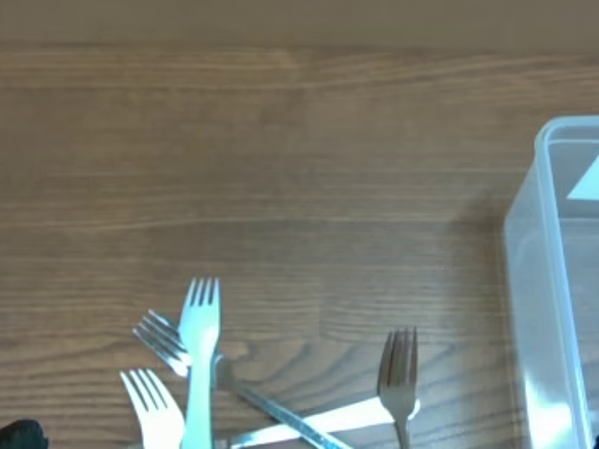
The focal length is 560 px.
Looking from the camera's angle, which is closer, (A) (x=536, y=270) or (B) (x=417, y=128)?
(A) (x=536, y=270)

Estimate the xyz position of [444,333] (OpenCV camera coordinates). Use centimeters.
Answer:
(9.6, 7.2, 35.9)

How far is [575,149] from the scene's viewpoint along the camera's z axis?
327 millimetres

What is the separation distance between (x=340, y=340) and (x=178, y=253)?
0.420 ft

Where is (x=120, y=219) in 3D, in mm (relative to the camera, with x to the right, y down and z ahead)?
(-128, -3, 403)

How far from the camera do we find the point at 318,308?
0.369 m

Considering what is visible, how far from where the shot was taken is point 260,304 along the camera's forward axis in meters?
0.371

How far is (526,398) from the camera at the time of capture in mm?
337

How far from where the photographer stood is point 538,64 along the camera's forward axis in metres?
0.468

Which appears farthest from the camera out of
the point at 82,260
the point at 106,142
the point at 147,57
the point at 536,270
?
the point at 147,57

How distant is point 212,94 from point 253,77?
0.121 feet

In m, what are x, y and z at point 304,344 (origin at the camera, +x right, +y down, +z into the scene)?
(0.004, 0.078, 0.358)

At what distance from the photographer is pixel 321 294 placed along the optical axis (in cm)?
37.4

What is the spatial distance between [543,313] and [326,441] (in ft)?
0.481

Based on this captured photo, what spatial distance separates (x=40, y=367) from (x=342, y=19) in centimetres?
33.8

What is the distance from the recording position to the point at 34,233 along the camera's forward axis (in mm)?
400

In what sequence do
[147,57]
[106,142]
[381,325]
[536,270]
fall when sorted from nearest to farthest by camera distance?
1. [536,270]
2. [381,325]
3. [106,142]
4. [147,57]

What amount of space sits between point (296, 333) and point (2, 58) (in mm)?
343

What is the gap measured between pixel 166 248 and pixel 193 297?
0.044 metres

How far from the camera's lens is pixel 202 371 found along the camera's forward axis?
0.346 meters

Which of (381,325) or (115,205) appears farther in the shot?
(115,205)

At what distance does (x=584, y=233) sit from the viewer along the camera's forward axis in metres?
0.390
